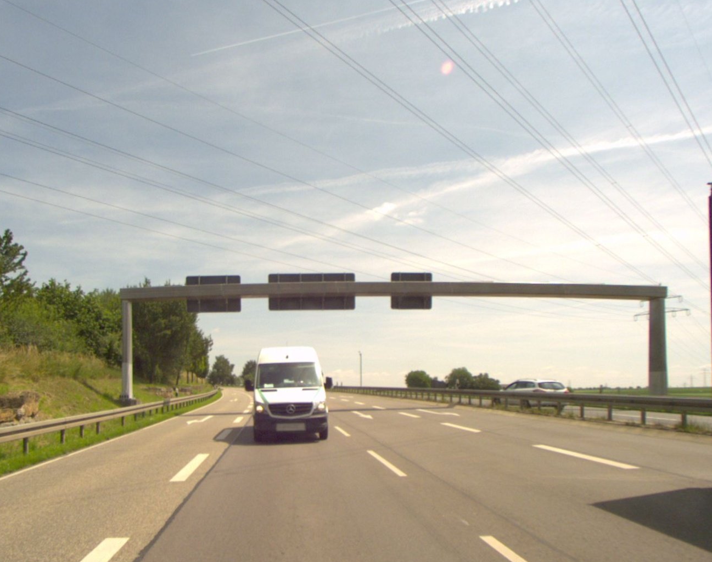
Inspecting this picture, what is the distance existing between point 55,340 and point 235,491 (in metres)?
21.4

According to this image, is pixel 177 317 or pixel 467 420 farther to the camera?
pixel 177 317

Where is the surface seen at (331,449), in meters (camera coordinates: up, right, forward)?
(-4.00, -0.61, 11.51)

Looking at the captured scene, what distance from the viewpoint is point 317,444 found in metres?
12.4

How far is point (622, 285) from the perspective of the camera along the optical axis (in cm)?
2914

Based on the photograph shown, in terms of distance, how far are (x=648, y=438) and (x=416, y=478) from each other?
7444 millimetres

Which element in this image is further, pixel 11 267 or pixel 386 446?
pixel 11 267

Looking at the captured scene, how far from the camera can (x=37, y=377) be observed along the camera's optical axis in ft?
61.9

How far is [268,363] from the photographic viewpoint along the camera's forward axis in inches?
534

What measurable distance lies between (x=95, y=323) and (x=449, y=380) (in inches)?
891

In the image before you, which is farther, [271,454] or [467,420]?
[467,420]

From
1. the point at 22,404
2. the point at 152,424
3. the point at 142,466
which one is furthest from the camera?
the point at 152,424

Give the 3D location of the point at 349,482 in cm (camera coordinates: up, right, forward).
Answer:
(-322, -11, 767)

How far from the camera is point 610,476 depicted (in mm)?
8208

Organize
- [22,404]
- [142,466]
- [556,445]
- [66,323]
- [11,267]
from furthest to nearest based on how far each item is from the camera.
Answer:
[66,323]
[11,267]
[22,404]
[556,445]
[142,466]

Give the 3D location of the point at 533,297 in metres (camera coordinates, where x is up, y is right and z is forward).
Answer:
(-1.13, 9.32, 29.21)

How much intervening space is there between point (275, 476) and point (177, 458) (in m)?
3.45

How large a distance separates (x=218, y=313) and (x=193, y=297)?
194 centimetres

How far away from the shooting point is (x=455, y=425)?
663 inches

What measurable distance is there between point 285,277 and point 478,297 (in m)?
10.5

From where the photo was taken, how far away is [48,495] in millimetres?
6703

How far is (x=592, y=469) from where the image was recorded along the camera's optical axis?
8.80 metres

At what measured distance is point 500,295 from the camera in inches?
1124
